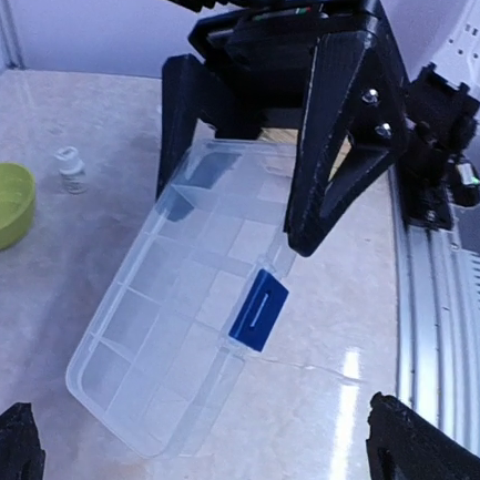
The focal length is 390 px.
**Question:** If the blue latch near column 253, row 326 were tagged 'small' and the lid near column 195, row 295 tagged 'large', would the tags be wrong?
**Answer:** no

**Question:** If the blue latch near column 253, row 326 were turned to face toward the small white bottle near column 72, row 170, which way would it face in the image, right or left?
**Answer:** left

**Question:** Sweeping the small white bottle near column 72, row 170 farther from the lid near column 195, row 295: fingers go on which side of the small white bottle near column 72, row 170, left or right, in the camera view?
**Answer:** right

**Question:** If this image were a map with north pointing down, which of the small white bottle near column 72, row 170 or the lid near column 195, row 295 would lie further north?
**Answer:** the lid

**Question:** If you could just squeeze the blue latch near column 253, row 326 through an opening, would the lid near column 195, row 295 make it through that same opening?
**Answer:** no

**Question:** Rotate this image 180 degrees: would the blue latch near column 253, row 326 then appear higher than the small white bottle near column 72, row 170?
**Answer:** yes

